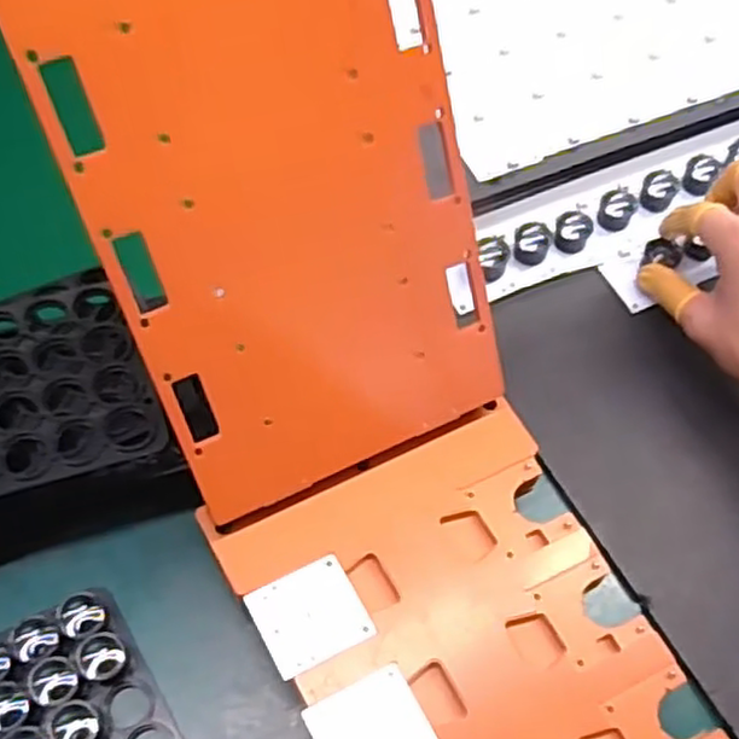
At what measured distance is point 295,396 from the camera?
36.8 cm

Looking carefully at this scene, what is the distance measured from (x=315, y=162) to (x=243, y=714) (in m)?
0.248

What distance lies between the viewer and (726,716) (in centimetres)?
37.0

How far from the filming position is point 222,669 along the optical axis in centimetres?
36.9

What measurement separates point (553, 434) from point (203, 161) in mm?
233

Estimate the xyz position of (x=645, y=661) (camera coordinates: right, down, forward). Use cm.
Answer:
(12.7, 13.5, 35.3)

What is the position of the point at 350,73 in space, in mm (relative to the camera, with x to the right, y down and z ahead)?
(-8, -112, 349)

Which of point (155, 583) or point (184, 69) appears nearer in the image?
point (184, 69)

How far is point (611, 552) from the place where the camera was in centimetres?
41.1

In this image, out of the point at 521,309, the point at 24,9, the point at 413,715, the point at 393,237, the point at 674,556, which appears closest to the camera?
the point at 24,9

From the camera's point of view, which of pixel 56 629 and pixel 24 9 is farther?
pixel 56 629

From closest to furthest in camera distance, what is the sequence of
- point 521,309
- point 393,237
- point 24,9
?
point 24,9 < point 393,237 < point 521,309

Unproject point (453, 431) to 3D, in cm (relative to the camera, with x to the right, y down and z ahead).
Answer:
(4.2, 3.5, 41.4)

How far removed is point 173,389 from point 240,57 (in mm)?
129

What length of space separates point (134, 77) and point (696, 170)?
0.373 meters

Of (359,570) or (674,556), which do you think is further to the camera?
(674,556)

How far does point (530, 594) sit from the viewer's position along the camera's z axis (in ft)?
1.212

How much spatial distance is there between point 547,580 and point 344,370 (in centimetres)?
13.8

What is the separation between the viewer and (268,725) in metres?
0.358

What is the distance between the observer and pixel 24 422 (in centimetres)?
37.9

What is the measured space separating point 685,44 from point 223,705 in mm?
543

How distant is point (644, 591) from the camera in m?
0.402

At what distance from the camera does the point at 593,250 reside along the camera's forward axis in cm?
52.1
